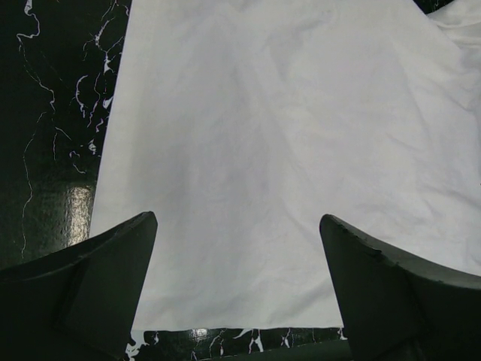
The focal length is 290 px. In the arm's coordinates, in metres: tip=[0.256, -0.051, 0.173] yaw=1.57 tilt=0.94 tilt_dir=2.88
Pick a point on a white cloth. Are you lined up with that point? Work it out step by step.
White cloth: pixel (266, 116)
Going straight down, the gripper lands at: (185, 205)
Gap right in the picture ≈ 0.088 m
Gap up in the picture ≈ 0.101 m
Picture right, in the arm's axes = (cos(yaw), sin(yaw)) = (cos(1.57), sin(1.57)) = (0.001, 1.000)
Picture up, in the arm's axes = (-sin(yaw), cos(yaw)) = (-1.000, 0.001)
Move = gap right × picture right + gap up × picture up = 0.088 × (0.001, 1.000) + 0.101 × (-1.000, 0.001) = (-0.101, 0.088) m
Goal = tip + move = (0.256, -0.051) + (-0.101, 0.088) = (0.155, 0.037) m
Length of the move = √((-0.101)² + 0.088²) = 0.134 m
Lined up (within 0.02 m)? 0.134 ≥ 0.02, so no
